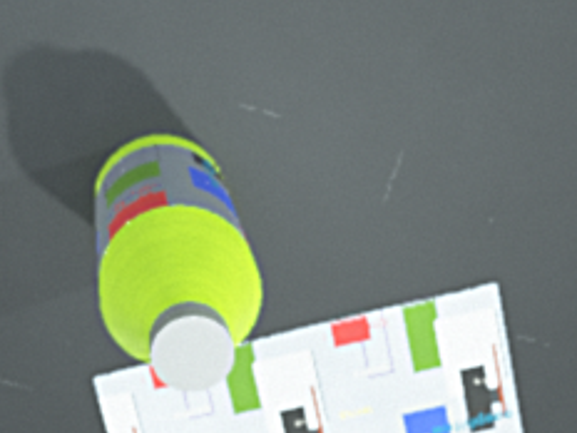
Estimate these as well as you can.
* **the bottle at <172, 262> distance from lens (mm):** 461
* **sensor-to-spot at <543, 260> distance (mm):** 641
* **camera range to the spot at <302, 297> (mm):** 627
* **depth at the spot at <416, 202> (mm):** 619
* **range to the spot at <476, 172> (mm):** 619
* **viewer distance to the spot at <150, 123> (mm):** 582
